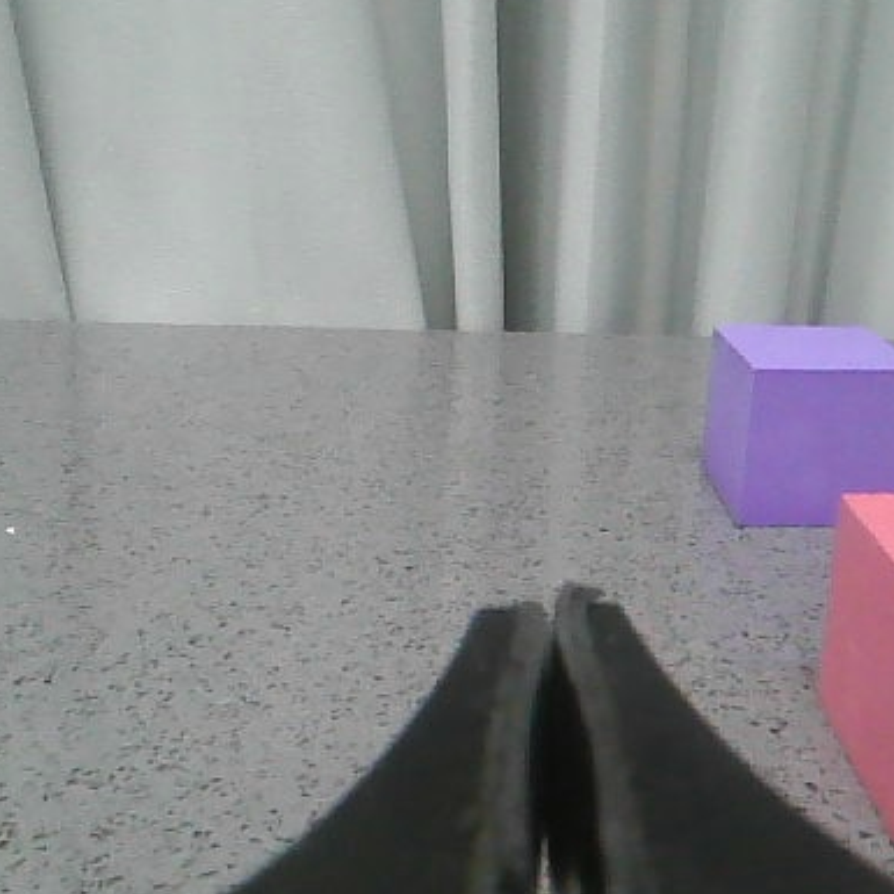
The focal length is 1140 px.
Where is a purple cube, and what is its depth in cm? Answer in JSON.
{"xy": [813, 407], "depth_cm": 39.7}
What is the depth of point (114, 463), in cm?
44.7
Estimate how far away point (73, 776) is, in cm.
26.4
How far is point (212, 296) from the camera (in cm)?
65.1
